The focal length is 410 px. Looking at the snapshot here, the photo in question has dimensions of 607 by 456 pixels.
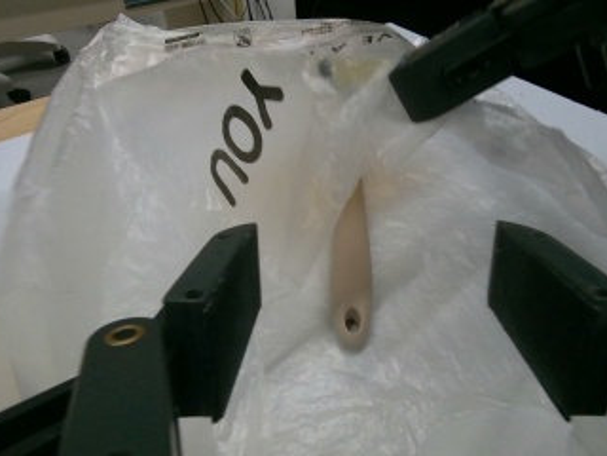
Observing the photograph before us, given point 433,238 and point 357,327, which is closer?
point 357,327

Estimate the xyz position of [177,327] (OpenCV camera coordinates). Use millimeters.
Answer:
(-20, 16, 69)

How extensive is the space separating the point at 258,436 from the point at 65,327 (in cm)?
11.3

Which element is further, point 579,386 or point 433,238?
point 433,238

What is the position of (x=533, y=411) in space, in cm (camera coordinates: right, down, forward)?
(10.5, 8.3, 17.8)

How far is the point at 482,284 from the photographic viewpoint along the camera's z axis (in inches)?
9.00

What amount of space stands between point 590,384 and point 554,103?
0.400 metres

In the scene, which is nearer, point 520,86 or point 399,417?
point 399,417

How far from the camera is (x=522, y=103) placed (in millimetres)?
384

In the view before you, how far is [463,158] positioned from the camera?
0.303 meters

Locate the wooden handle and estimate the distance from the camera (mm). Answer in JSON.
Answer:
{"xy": [351, 276], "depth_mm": 224}

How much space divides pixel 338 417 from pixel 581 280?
137mm

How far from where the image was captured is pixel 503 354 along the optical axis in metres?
0.198

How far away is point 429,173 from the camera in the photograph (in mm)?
296

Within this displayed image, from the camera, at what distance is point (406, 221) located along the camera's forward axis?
0.867ft

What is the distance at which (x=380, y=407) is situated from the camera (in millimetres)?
182

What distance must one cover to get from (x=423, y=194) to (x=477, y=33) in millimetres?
158

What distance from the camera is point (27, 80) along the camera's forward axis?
163.6 centimetres
